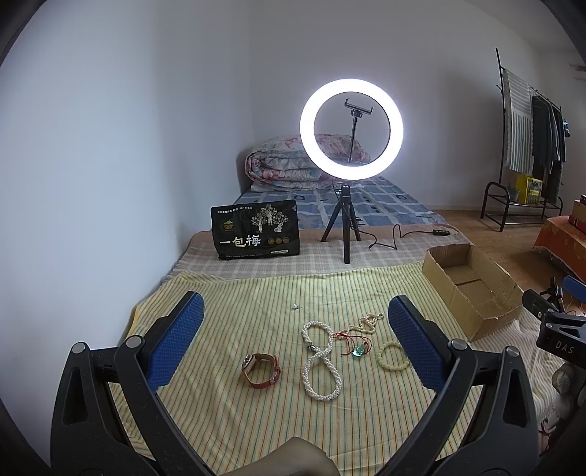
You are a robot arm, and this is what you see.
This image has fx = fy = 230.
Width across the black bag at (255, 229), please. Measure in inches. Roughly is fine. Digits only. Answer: 6
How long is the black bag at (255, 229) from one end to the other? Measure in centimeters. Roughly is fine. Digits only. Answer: 24
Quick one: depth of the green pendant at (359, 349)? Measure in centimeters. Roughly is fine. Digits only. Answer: 32
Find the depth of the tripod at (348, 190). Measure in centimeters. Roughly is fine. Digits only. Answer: 58
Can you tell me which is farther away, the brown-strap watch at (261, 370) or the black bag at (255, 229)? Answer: black bag
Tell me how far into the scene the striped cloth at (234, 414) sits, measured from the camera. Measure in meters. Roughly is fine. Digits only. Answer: 0.23
